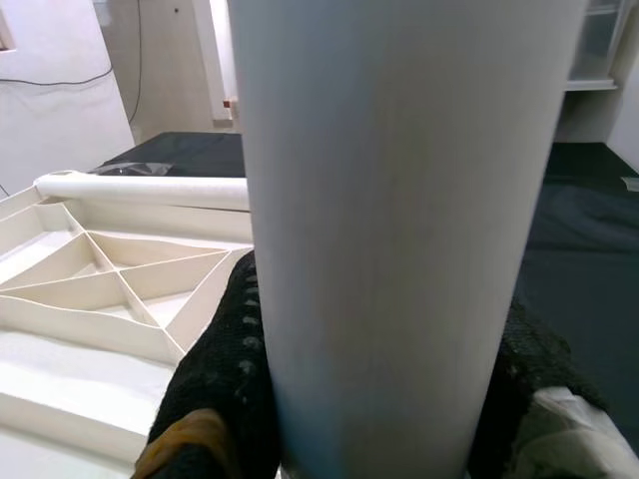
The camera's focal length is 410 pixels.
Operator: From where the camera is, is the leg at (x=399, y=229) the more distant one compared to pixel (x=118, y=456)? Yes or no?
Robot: no
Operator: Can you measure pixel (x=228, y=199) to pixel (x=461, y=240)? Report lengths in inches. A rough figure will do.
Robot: 14 inches
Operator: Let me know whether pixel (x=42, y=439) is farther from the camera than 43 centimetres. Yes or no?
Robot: no
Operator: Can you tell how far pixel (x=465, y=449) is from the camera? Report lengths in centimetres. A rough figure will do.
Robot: 6 centimetres
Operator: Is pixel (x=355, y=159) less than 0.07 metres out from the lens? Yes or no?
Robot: yes
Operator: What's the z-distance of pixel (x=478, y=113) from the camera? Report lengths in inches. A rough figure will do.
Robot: 2 inches
